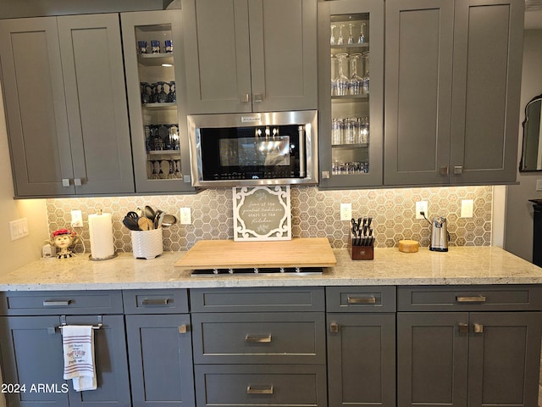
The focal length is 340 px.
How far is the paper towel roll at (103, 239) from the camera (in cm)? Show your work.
Opposite edges: (101, 213), (104, 259)
Physical span ≈ 31.5 cm
Span in the image = √((104 - 101)² + (259 - 213)²) = 46 px
Distance = focal length · physical span / span in the image = 340 · 31.5 / 46 = 232.8 cm
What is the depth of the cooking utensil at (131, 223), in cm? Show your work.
Opposite edges: (122, 223), (138, 223)
Physical span ≈ 10.3 cm
Span in the image = 138 - 122 = 16 px
Distance = focal length · physical span / span in the image = 340 · 10.3 / 16 = 218.9 cm
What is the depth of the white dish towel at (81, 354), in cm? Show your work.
Opposite edges: (77, 325), (80, 391)
Physical span ≈ 37.1 cm
Span in the image = √((80 - 77)² + (391 - 325)²) = 66 px
Distance = focal length · physical span / span in the image = 340 · 37.1 / 66 = 191.1 cm
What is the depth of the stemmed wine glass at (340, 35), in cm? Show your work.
Opposite edges: (341, 24), (340, 45)
Physical span ≈ 12.2 cm
Span in the image = √((341 - 340)² + (45 - 24)²) = 21 px
Distance = focal length · physical span / span in the image = 340 · 12.2 / 21 = 197.5 cm
